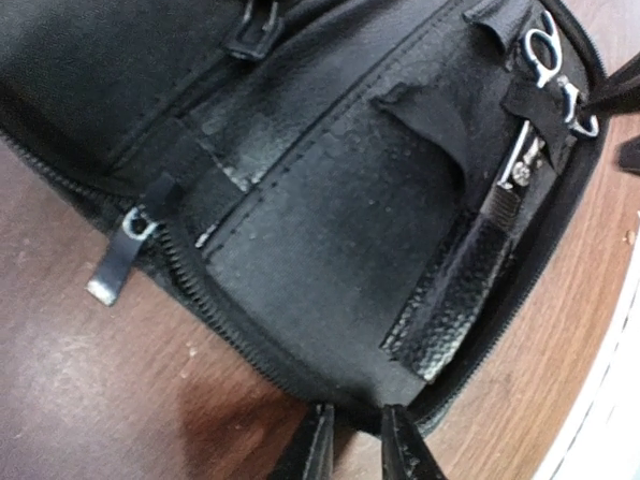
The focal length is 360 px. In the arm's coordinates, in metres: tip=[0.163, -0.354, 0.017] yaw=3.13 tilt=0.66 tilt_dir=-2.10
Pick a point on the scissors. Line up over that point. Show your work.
Scissors: pixel (519, 169)
Going straight down, the gripper lands at: (355, 419)
Error right in the picture ≈ 0.061 m
Error up in the picture ≈ 0.081 m
Picture right, in the arm's axes = (cos(yaw), sin(yaw)) = (cos(3.13), sin(3.13)) = (-1.000, 0.012)
Picture up, in the arm's axes = (-sin(yaw), cos(yaw)) = (-0.012, -1.000)
Move = error right × picture right + error up × picture up = 0.061 × (-1.000, 0.012) + 0.081 × (-0.012, -1.000) = (-0.062, -0.080) m
Target = tip + move = (0.163, -0.354) + (-0.062, -0.080) = (0.101, -0.434) m
Length of the move = √((-0.062)² + (-0.080)²) = 0.101 m
Lined up before moving (within 0.02 m)? 0.101 ≥ 0.02, so no
